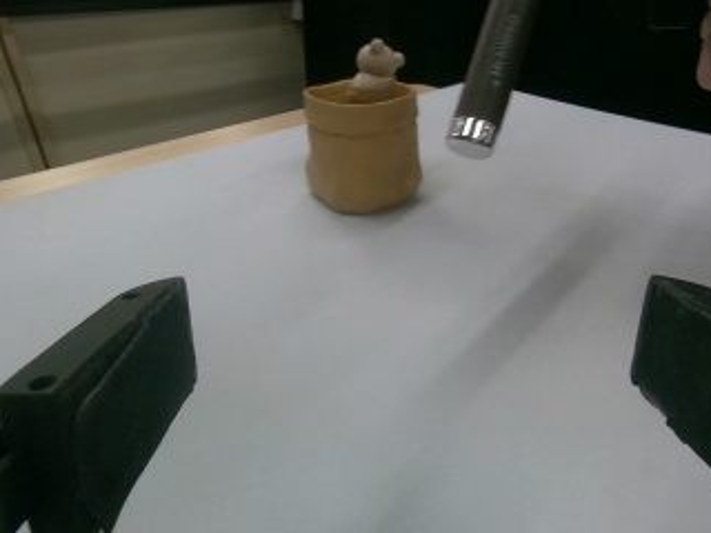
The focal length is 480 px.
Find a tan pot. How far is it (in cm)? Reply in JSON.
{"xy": [363, 163], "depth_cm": 31.6}
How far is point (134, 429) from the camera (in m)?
0.073
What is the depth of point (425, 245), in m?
0.308
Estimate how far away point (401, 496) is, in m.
0.169
